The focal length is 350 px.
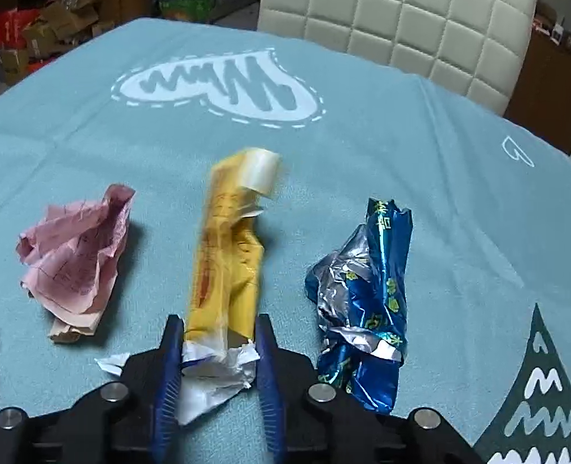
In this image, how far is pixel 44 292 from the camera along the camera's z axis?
0.101m

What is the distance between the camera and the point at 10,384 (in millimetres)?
90

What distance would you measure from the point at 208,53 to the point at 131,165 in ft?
0.593

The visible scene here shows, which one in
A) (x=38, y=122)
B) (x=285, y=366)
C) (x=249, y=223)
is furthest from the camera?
(x=38, y=122)

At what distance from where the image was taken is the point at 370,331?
10.6 cm

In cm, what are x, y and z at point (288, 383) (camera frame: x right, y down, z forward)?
(0.2, 3.9, 8.4)

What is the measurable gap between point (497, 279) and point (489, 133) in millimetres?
195

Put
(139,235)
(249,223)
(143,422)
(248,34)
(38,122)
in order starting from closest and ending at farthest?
(143,422), (249,223), (139,235), (38,122), (248,34)

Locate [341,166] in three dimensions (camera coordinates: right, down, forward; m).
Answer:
(0.034, -0.039, 0.205)

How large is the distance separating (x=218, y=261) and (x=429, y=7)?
47.2 cm

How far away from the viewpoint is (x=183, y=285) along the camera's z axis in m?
0.135

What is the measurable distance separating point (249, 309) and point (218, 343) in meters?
0.017

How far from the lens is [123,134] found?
0.195 m

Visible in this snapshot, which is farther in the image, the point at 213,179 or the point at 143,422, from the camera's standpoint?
the point at 213,179

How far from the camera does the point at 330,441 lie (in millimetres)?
65

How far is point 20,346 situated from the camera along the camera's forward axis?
0.331ft

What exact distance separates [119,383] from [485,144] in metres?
0.326

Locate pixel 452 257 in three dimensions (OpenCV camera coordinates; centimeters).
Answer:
(9.1, 1.2, 17.4)

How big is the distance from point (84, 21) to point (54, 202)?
208.0cm

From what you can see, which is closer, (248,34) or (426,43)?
(248,34)

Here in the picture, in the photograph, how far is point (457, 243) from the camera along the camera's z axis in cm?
18.1

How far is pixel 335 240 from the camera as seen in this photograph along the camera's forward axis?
0.165 m
